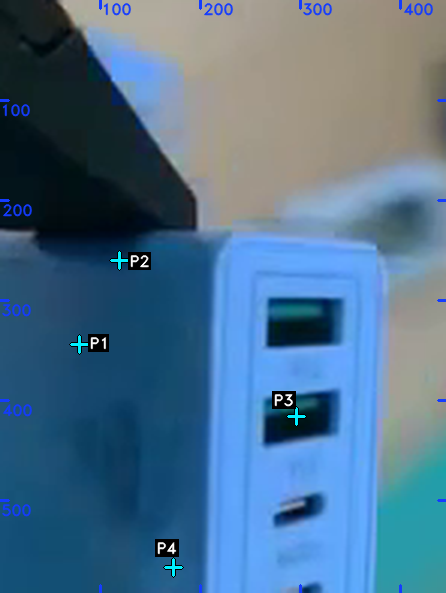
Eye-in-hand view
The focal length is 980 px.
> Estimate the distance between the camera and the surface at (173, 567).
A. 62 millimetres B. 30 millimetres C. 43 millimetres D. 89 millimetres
D
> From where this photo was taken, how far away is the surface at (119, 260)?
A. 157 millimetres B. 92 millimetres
B
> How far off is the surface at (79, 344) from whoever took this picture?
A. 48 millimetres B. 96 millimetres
B
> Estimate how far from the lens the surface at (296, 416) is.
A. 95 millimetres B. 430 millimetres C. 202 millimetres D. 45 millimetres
A
